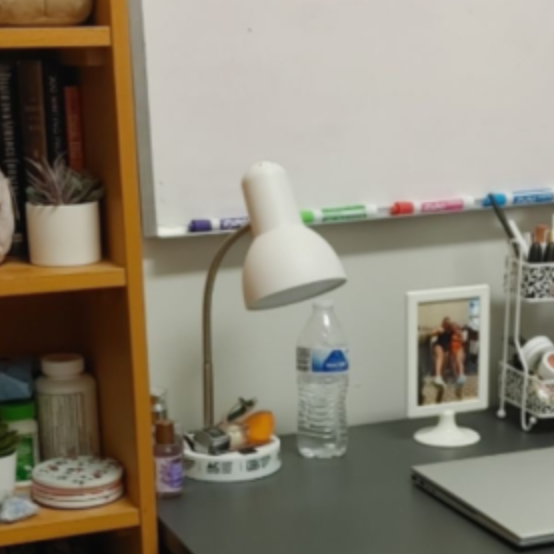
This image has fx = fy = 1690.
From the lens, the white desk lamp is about 6.2 feet away.
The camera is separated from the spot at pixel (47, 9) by 5.8 feet.
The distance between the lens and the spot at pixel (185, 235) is 7.0 feet.
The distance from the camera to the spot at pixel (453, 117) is 7.4 feet.
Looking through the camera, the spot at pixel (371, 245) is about 7.4 feet away.
